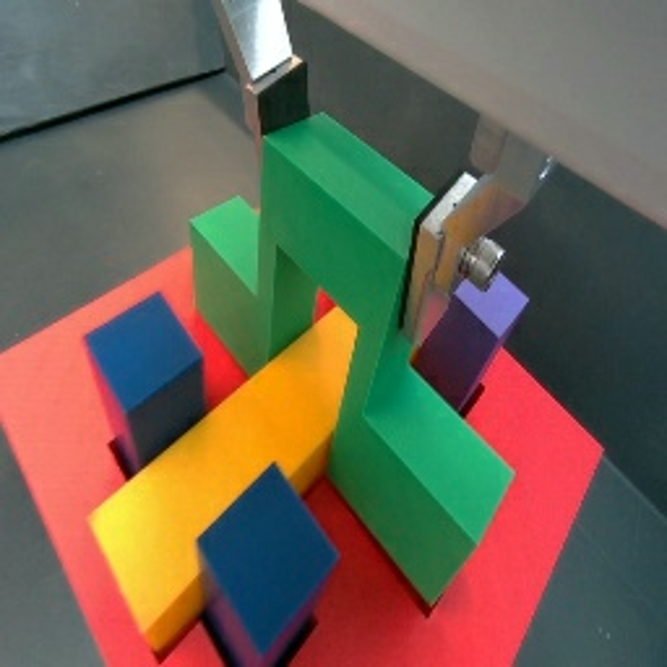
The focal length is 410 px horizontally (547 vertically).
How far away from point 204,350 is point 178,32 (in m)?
0.337

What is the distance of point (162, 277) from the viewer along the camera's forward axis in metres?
0.231

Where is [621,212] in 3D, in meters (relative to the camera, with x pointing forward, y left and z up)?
(0.257, -0.189, 0.058)

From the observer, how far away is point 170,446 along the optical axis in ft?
0.534

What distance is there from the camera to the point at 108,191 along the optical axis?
13.13 inches

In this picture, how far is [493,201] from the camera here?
96 millimetres

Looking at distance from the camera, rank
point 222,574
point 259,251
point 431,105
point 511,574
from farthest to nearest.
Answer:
point 431,105
point 511,574
point 259,251
point 222,574

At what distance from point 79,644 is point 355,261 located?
0.186m

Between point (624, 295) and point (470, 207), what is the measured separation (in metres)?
0.233

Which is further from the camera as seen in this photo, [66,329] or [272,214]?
[66,329]

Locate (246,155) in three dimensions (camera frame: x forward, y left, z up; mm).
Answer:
(391, 77, 129)

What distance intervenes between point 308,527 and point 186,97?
401 millimetres

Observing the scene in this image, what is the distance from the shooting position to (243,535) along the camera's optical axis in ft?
0.385

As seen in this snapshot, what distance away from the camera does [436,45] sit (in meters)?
0.071

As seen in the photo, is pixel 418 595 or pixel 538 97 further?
pixel 418 595

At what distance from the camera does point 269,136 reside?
135 millimetres

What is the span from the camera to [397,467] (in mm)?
143

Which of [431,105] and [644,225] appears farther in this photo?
[431,105]

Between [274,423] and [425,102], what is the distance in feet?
0.826

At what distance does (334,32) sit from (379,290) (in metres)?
0.311

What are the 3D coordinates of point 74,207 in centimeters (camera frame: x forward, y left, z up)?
(31.8, 19.9, 7.5)

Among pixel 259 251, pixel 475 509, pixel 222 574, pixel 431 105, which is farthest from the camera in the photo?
pixel 431 105

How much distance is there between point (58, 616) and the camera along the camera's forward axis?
0.190 m
